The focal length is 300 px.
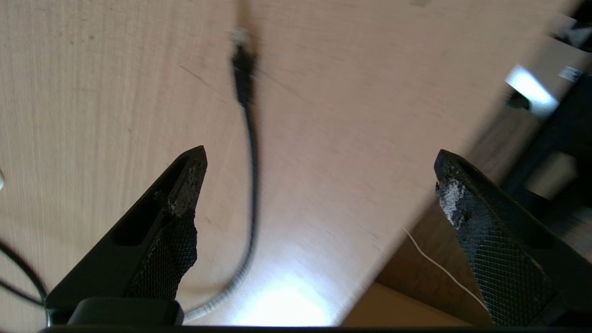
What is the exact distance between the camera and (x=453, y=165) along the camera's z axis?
0.101m

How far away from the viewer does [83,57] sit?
0.660ft

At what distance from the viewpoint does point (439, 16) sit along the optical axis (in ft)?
0.507

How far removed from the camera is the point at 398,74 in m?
0.171

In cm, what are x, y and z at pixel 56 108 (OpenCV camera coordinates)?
(-18.0, -4.6, 22.3)

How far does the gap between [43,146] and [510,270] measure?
31.1 centimetres

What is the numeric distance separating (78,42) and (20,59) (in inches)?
2.04

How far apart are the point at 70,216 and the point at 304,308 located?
0.763 ft

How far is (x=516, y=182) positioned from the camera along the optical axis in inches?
8.70

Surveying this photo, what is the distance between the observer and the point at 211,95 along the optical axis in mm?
198

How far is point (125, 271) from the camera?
6.3 cm

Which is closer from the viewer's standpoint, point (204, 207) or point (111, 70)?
point (111, 70)

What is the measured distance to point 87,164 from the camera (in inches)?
9.55

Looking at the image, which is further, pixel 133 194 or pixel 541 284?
pixel 133 194

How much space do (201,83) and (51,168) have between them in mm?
164

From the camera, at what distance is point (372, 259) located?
23.8cm

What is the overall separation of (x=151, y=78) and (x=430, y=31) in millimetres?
173

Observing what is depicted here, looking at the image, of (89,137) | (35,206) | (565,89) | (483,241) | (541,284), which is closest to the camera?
(541,284)

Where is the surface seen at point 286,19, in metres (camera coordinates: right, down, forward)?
(-0.006, -0.085, 0.169)

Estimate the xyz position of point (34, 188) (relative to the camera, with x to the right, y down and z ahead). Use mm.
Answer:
(-233, 17, 265)

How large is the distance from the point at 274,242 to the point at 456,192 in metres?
0.174

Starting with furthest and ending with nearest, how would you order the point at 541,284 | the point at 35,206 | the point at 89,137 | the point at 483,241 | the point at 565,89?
the point at 35,206 > the point at 89,137 > the point at 565,89 > the point at 483,241 > the point at 541,284

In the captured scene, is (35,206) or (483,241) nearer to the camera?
(483,241)
